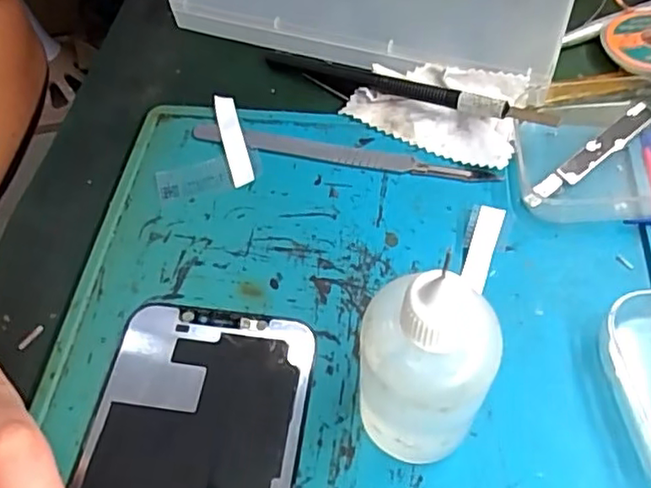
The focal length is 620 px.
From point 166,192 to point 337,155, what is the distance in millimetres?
73

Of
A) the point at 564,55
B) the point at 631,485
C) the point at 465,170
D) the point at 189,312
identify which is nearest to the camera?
the point at 631,485

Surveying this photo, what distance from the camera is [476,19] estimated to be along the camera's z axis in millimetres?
282

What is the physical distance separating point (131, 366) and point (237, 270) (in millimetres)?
50

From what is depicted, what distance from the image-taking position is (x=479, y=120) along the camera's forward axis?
25.8cm

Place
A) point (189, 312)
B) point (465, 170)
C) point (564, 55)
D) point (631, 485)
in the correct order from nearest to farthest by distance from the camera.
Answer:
point (631, 485) < point (189, 312) < point (465, 170) < point (564, 55)

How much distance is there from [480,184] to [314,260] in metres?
0.073

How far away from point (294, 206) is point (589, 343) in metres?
0.118

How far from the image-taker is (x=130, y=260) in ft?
0.787

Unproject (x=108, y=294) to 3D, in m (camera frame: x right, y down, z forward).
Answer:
(-0.081, 0.018, 0.233)

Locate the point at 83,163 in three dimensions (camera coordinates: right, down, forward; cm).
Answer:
(-10.7, -3.6, 27.2)

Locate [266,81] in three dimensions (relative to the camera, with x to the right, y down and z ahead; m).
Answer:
(-0.029, -0.079, 0.294)

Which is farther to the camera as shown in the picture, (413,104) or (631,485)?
(413,104)

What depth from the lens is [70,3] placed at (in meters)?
1.258

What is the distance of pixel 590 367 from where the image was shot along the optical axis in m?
0.210

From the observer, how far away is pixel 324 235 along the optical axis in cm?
24.2

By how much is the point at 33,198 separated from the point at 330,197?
0.127m

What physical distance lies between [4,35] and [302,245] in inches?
8.25

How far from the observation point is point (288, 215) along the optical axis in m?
0.248

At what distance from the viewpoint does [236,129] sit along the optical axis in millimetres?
274

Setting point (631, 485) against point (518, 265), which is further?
point (518, 265)

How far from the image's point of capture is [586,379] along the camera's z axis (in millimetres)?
208
